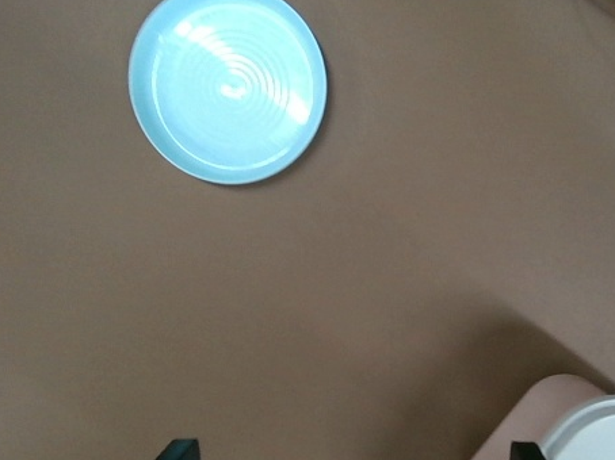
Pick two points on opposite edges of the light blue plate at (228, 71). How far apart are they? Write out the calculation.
Actual span: about 18.5 cm
Edges: (129, 81), (325, 81)
Span in pixels = 325 - 129 = 196 px
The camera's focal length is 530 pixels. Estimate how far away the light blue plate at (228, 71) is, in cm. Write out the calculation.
Distance from the camera = focal length * actual span / span in pixels = 530 * 18.5 / 196 = 50.0 cm
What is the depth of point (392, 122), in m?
0.521
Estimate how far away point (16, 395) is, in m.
0.550
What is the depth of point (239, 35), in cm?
49.9
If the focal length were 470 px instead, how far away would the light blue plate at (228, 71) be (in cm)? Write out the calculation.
Distance from the camera = focal length * actual span / span in pixels = 470 * 18.5 / 196 = 44.4 cm
